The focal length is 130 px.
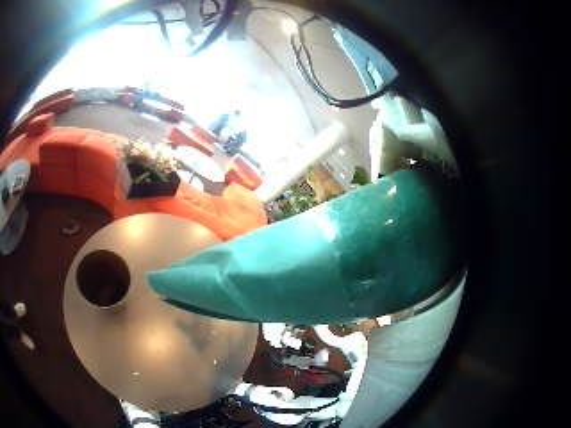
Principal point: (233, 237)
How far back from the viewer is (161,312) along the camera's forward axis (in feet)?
1.342

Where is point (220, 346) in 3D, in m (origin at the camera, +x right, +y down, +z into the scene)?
(-0.047, 0.468, 0.467)

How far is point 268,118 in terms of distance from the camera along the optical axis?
12.842 feet

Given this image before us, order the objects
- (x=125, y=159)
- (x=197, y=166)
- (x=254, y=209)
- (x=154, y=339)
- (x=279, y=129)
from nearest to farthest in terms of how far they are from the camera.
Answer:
(x=154, y=339), (x=125, y=159), (x=197, y=166), (x=254, y=209), (x=279, y=129)

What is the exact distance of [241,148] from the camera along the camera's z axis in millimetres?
4952

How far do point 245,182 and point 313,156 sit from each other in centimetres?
165.5

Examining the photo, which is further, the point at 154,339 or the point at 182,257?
the point at 182,257

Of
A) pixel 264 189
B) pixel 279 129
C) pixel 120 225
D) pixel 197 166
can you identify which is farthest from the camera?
pixel 279 129

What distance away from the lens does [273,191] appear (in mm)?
2954

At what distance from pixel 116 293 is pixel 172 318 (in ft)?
0.709

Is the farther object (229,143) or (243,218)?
(229,143)

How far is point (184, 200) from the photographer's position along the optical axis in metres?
0.983

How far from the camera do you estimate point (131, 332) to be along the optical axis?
30.3 centimetres

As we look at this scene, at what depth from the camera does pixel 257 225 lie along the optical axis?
84.32 inches

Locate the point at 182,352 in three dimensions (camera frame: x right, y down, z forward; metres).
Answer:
(-0.176, 0.418, 0.370)

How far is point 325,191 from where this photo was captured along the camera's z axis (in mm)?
4997

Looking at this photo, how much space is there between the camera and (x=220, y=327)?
522 mm

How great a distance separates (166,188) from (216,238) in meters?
0.487

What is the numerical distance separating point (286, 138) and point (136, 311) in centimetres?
627.1

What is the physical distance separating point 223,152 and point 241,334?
6.057 metres

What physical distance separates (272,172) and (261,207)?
3537mm

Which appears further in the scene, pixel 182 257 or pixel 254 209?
pixel 254 209

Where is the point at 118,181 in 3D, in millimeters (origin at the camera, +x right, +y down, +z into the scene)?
(-767, -385, 690)
